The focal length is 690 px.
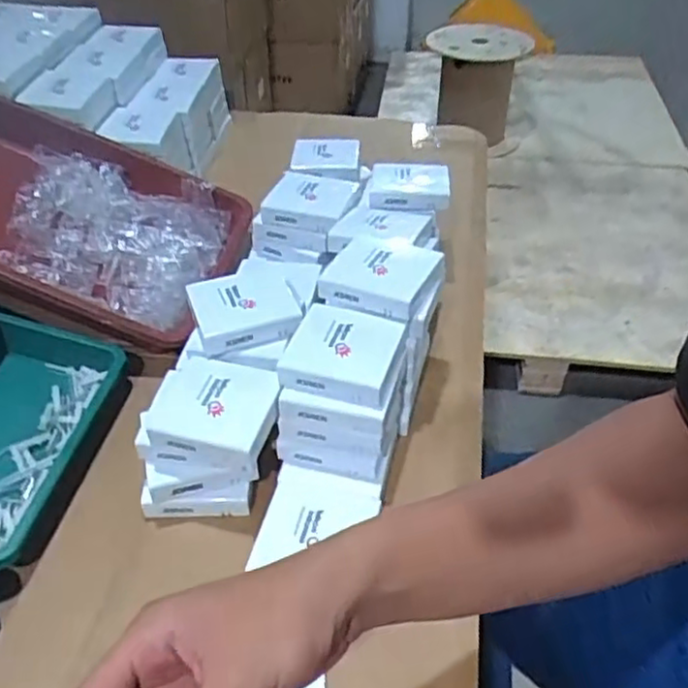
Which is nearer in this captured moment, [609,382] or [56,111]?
[56,111]

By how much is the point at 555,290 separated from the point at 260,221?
4.134 feet

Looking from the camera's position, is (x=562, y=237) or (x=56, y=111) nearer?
(x=56, y=111)

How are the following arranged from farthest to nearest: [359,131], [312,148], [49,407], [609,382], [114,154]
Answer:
[609,382]
[359,131]
[312,148]
[114,154]
[49,407]

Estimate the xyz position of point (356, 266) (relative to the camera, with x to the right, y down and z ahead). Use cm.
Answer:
(1.0, -6.6, 59.9)

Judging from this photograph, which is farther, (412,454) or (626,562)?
(412,454)

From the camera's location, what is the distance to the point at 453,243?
83.3 centimetres

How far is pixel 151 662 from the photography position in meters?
0.30

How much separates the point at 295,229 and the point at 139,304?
17.7 centimetres

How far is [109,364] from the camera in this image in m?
0.65

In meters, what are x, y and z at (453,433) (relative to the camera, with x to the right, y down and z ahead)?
(0.101, 0.082, 0.637)

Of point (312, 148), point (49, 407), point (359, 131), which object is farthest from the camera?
point (359, 131)

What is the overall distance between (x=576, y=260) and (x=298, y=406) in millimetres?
1487

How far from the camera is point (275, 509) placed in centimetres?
54.3

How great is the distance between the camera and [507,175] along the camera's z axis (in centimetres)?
213.3

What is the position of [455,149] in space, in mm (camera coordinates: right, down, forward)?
(164, -285, 1022)

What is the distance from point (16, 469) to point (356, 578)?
36.4cm

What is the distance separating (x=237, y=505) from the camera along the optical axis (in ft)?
1.82

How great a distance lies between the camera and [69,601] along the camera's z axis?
50.8 cm

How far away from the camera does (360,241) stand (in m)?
0.64

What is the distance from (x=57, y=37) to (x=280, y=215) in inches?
14.95

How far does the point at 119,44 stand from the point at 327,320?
51.6 centimetres

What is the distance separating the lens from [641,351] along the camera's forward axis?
1.71 metres
